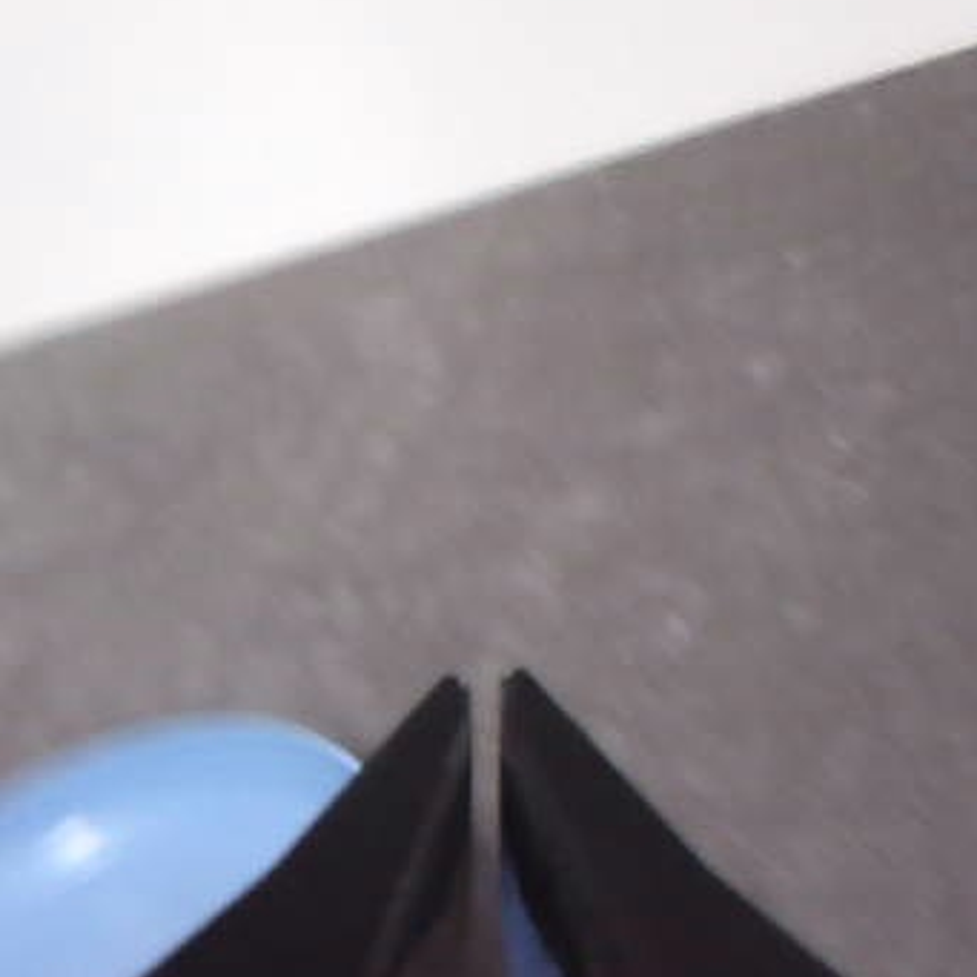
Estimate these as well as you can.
(1) Hand frame: the blue plate @ 41,912's up/down offset from the tool axis, in inches?
Solution: down by 7.3 inches
(2) The blue plate @ 41,912 sideways from the fingers: how far, in inches?
Solution: left by 4.7 inches
(3) How much more forward travel do the fingers need to be level with the blue plate @ 41,912, in inches?
Solution: 7.0 inches
